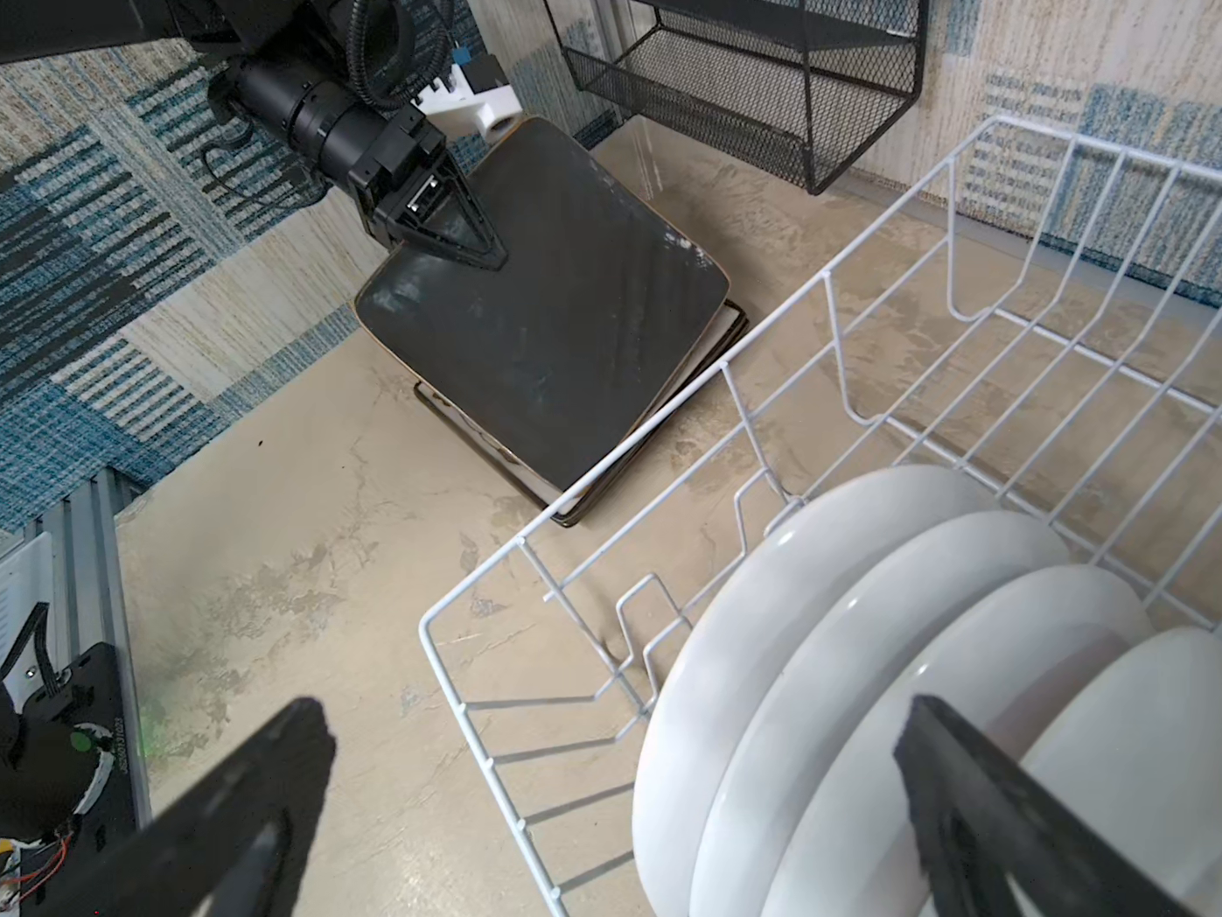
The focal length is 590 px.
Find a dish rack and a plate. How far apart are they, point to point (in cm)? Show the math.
Dish rack: pixel (949, 389), depth ≈ 40.5 cm
Plate: pixel (803, 568), depth ≈ 18.1 cm
Gap across the image ≈ 18.0 cm
Depth gap = 40.5 − 18.1 = 22.4 cm
Straight-line distance = √(gap across the image² + depth gap²) = √(18.0² + 22.4²) = 28.7 cm
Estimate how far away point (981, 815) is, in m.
0.07
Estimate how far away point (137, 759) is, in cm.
42.0
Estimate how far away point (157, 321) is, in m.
0.59
